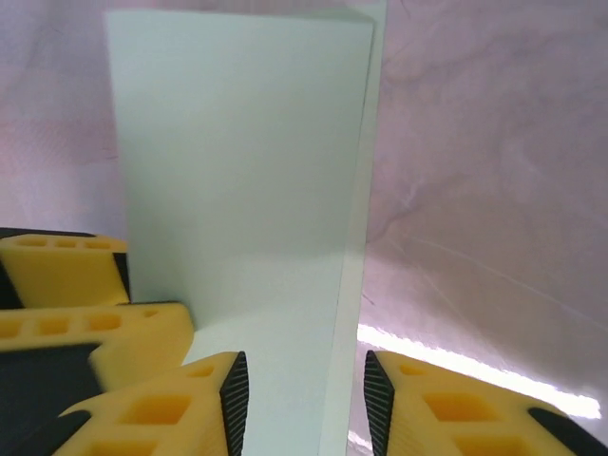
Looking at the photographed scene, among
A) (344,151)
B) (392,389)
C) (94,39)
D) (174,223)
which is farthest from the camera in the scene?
(94,39)

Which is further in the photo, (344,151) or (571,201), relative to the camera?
(344,151)

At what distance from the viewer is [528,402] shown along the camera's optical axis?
0.211 feet

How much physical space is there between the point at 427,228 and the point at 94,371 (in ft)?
0.307

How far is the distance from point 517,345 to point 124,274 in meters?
0.147

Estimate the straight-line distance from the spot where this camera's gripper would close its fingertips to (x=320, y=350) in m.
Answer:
0.040

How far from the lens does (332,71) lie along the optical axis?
0.344ft

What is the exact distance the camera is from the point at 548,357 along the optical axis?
0.299ft

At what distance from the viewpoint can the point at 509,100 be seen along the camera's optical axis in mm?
83

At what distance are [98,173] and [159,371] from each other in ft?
0.386

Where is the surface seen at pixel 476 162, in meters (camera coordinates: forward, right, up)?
(0.090, 0.043, 0.016)

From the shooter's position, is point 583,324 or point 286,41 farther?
point 286,41

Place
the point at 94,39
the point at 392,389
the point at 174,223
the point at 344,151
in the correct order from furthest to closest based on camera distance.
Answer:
the point at 94,39, the point at 174,223, the point at 344,151, the point at 392,389

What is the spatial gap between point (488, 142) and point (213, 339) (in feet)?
0.370

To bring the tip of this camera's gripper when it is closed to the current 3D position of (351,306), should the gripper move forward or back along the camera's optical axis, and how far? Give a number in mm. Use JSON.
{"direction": "forward", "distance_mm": 27}

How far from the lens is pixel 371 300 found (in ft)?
0.378

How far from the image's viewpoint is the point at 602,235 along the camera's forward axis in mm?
79

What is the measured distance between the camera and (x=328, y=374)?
0.435 feet

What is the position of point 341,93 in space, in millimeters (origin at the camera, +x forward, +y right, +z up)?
(105, 12, 38)

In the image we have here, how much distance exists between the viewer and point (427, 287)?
0.342 feet

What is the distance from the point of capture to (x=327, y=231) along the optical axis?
11.8 cm

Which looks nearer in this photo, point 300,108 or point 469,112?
point 469,112

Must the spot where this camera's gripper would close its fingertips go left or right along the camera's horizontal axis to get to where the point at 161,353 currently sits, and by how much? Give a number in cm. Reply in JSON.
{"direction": "left", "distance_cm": 4.4}

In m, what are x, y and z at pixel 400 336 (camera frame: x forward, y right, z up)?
(0.113, 0.031, -0.033)

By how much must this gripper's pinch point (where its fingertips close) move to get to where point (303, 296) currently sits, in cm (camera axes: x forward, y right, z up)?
(3.7, 0.0, 1.2)

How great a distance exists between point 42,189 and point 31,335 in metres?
0.166

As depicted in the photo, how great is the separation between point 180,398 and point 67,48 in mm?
180
